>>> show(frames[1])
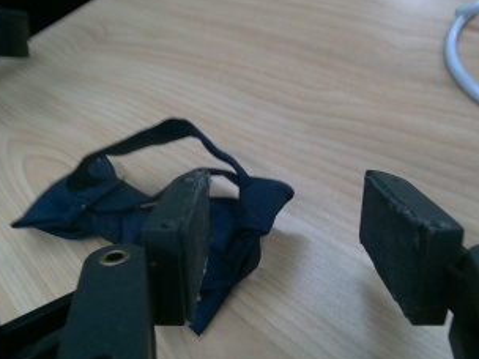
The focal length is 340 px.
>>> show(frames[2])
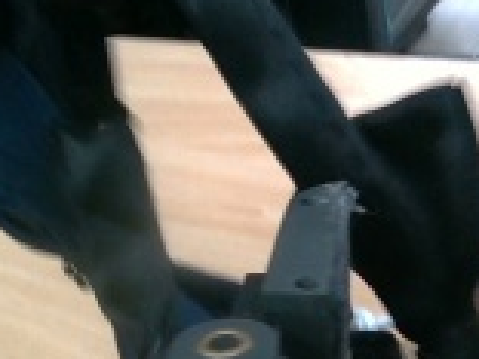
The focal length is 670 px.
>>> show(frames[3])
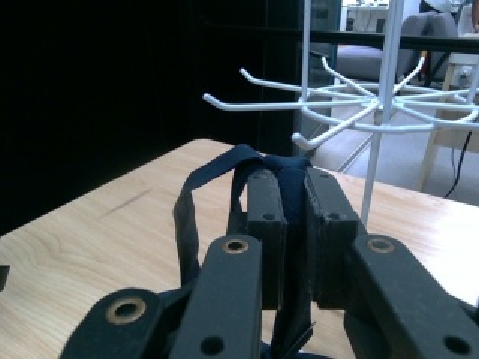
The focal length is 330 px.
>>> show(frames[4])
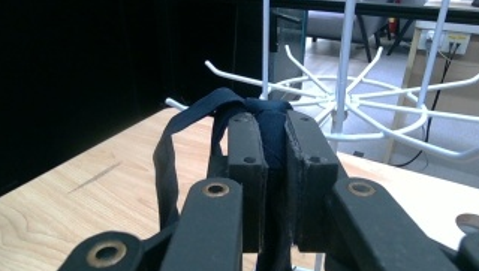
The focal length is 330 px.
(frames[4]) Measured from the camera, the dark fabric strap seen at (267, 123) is 11.0 cm away.
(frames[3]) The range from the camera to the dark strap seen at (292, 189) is 10.4 cm.
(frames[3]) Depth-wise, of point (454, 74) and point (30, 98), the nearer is point (30, 98).
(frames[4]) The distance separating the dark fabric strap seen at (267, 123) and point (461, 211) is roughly 41.3 cm.
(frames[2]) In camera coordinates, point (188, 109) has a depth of 51.3 cm.
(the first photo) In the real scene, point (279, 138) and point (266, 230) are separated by 6.9 cm, point to point.
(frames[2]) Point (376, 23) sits 158.9 cm from the camera.
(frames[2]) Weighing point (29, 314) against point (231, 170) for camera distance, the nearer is point (29, 314).
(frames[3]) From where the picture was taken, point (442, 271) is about 33.3 cm away.
